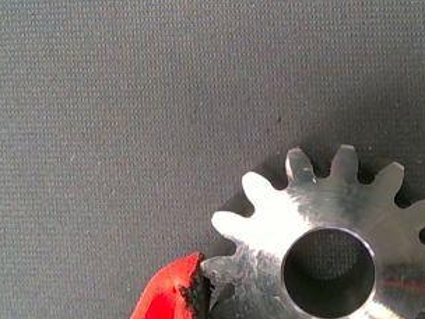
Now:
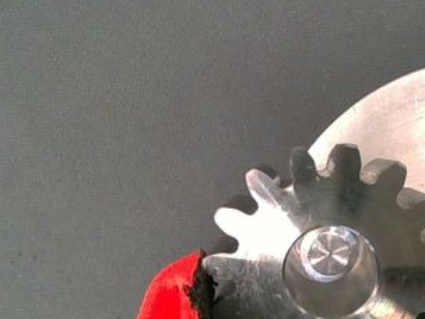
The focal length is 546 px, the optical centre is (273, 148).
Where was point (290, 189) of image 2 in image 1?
moved
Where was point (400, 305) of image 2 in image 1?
moved
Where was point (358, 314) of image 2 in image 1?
moved
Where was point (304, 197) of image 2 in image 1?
moved
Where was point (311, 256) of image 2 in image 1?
moved
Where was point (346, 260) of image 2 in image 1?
moved
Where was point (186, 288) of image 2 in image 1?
on the gripper
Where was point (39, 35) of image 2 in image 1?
out of view
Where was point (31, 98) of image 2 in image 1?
out of view
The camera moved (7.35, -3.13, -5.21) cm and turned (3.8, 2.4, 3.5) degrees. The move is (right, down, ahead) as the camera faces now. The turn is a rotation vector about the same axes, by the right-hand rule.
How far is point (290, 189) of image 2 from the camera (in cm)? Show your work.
In image 1: it moved, so can't triangulate
Depth by eye ≈ 8.9 cm
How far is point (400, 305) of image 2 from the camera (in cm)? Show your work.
In image 1: it moved, so can't triangulate
Depth by eye ≈ 8.6 cm
